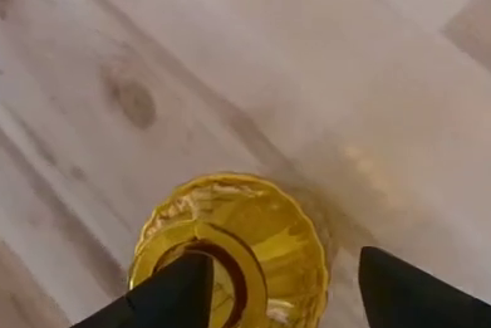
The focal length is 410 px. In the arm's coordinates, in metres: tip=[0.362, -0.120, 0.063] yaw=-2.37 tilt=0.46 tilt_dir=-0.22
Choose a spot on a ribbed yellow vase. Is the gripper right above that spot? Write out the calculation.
Ribbed yellow vase: at (229, 216)
Where the gripper would land: (292, 265)
Offset right in the picture ≈ -0.015 m
Offset up in the picture ≈ 0.013 m
Picture right, in the arm's axes = (cos(yaw), sin(yaw)) = (cos(-2.37), sin(-2.37)) = (-0.717, -0.697)
Picture up, in the arm's axes = (-sin(yaw), cos(yaw)) = (0.697, -0.717)
Move = offset right × picture right + offset up × picture up = -0.015 × (-0.717, -0.697) + 0.013 × (0.697, -0.717) = (0.020, 0.001) m
Goal = tip + move = (0.362, -0.120) + (0.020, 0.001) = (0.382, -0.119) m
Distance to move = √(0.020² + 0.001²) = 0.02002 m
Lined up (within 0.02 m)? 0.02002 ≥ 0.02, so no
